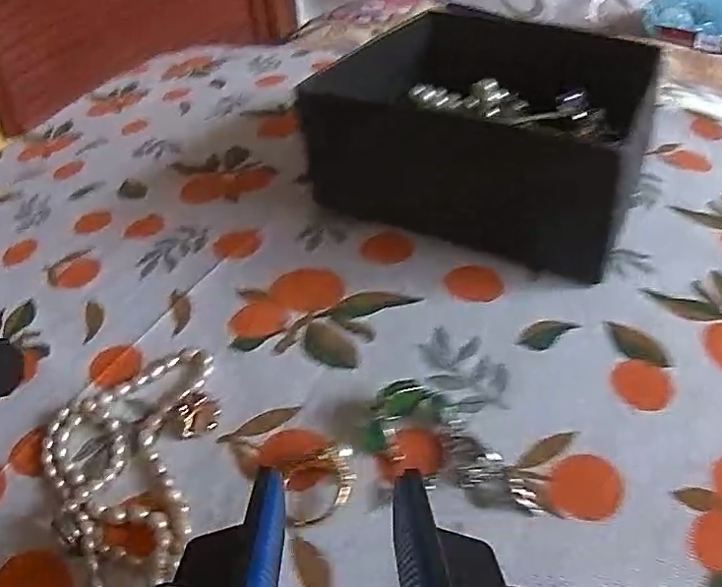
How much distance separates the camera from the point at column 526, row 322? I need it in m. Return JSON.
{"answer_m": 0.201}
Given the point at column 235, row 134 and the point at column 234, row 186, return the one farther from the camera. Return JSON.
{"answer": "point at column 235, row 134"}
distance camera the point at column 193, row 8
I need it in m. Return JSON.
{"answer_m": 1.119}
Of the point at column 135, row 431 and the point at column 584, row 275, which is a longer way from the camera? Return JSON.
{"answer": "point at column 584, row 275"}
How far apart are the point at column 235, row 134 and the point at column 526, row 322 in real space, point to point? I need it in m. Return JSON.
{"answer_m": 0.210}
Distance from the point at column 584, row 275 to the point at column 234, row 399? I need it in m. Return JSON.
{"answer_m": 0.130}
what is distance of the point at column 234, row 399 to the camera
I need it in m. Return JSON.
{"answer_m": 0.186}
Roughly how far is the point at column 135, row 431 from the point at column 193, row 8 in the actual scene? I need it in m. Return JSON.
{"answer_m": 1.166}
